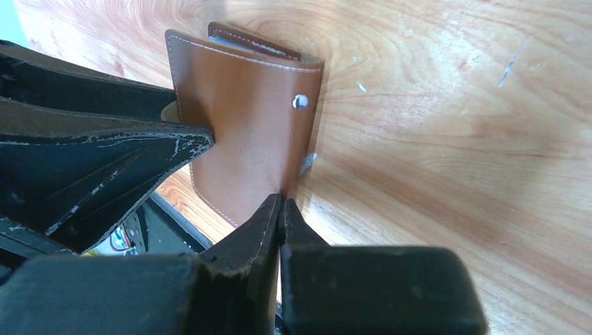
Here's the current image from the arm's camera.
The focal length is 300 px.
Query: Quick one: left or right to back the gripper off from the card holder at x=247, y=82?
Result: right
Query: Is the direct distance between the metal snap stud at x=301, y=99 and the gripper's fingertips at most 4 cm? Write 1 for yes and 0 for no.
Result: 0
